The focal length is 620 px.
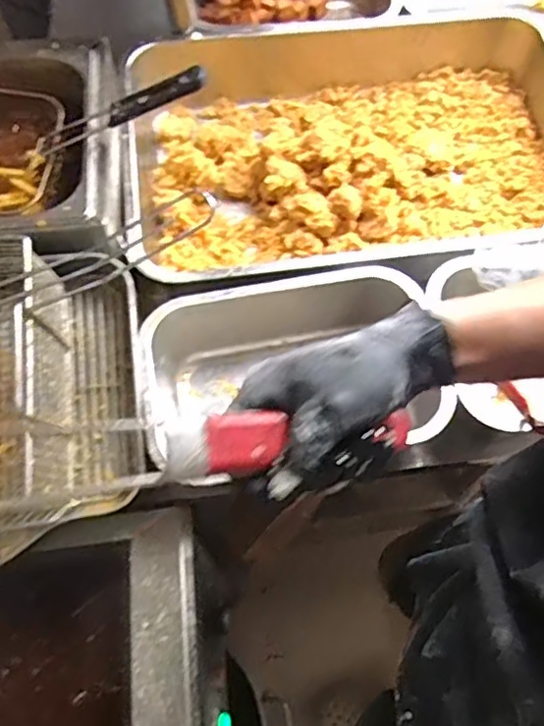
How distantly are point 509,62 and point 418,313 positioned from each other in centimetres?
75.6

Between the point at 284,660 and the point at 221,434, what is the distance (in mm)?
1169

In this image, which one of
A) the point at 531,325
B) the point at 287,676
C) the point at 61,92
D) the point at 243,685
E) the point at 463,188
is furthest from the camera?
the point at 287,676

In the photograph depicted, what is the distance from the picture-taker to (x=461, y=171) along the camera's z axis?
2.898 ft

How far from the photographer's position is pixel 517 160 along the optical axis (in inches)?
34.52

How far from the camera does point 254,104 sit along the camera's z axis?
95.5 cm

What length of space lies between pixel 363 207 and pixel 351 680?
103.7 centimetres

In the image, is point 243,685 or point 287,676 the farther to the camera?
point 287,676

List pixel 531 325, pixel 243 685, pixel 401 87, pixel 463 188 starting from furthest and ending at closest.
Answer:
pixel 243 685, pixel 401 87, pixel 463 188, pixel 531 325

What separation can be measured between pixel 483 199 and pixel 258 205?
315 millimetres

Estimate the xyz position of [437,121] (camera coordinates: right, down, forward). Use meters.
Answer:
(0.247, -0.358, 0.916)

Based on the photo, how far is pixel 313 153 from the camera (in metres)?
0.83

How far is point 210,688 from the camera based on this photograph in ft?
3.01

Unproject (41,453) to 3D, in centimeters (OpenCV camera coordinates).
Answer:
(-23.0, 9.2, 64.0)

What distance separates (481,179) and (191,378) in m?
0.50

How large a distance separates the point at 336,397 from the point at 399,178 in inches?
23.93

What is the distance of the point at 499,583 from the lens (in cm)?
36.7

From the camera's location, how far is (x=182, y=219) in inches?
32.81

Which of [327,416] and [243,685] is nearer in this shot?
[327,416]

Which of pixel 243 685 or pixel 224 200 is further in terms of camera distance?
pixel 243 685

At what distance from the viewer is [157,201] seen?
840mm

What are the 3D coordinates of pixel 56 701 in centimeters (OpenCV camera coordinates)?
(-22.7, 35.9, 65.9)

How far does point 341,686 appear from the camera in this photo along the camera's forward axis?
1.32m
